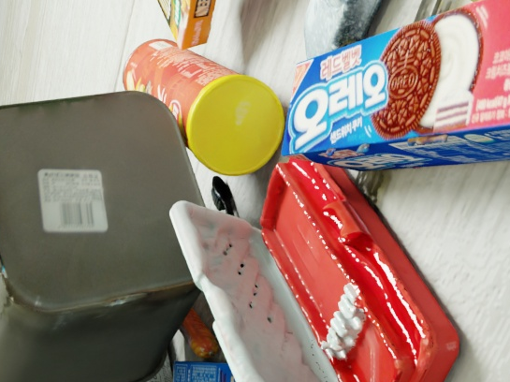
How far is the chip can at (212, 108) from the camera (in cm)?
69.4
